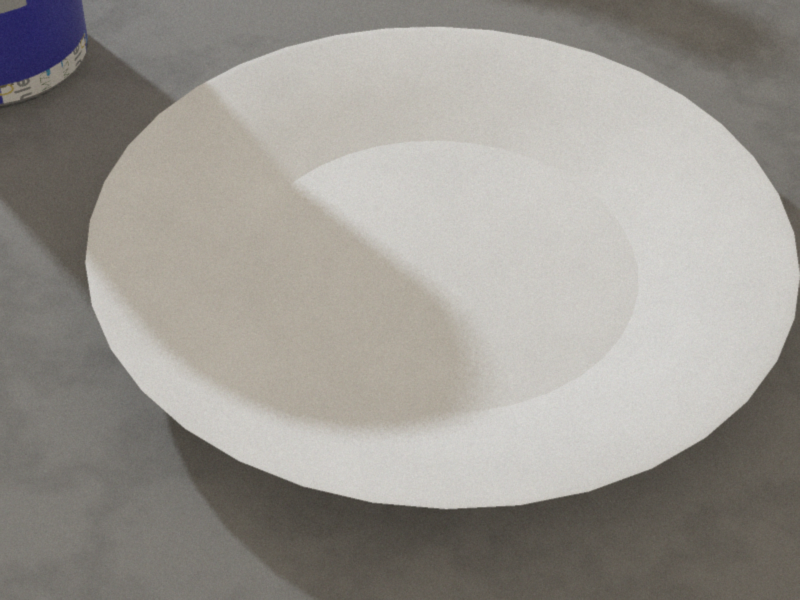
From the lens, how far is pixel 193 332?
0.459 meters

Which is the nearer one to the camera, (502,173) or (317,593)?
(317,593)

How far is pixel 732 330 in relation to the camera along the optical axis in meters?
0.458

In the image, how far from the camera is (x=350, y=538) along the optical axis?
0.418m

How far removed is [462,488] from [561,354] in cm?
7.4

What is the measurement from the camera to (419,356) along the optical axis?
464 millimetres

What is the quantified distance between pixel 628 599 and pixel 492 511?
46mm

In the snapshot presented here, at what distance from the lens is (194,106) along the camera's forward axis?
0.528m

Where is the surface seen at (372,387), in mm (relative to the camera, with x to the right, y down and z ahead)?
(-8, 27, 454)

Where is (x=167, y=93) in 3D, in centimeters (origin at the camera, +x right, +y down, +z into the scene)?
(-8.8, -7.9, 56.5)

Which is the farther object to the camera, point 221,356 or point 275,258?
point 275,258

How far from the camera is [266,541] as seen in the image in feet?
1.369

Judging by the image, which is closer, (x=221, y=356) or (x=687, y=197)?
(x=221, y=356)

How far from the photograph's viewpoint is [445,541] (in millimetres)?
418

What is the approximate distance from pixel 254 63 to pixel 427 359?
0.148 m

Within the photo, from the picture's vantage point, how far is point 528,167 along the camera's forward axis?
531mm

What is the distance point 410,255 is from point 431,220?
0.019 metres
